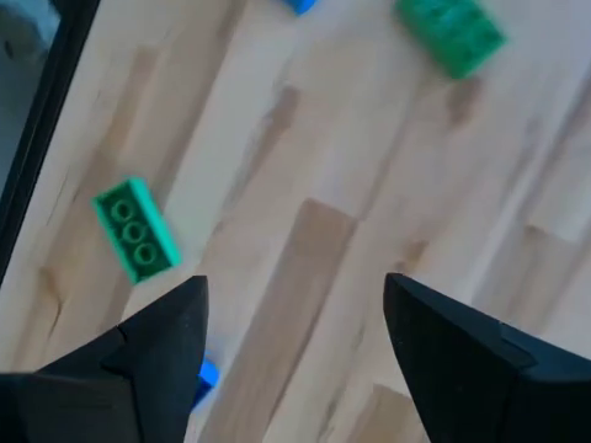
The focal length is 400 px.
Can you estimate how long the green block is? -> 6.5 centimeters
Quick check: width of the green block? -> 3.7 centimeters
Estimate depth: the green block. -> 26.8 centimeters
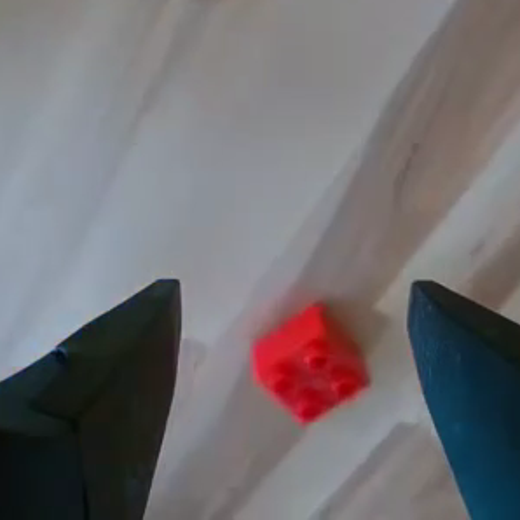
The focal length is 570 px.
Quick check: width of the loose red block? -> 3.8 centimeters
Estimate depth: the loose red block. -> 20.1 centimeters
